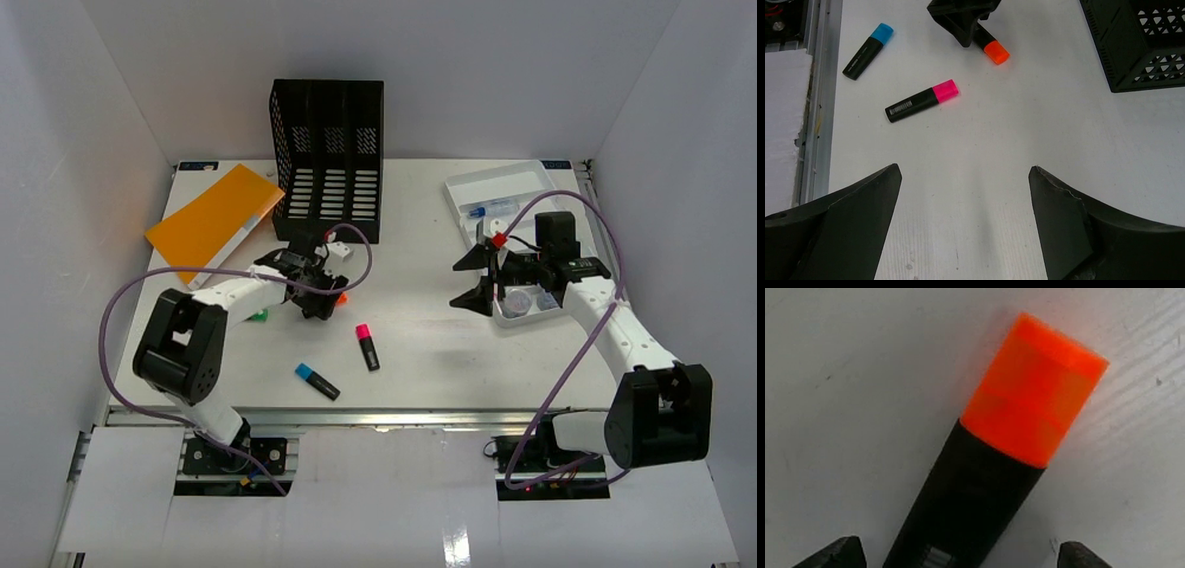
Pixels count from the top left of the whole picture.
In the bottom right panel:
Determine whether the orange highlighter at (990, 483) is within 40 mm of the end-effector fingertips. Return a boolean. True
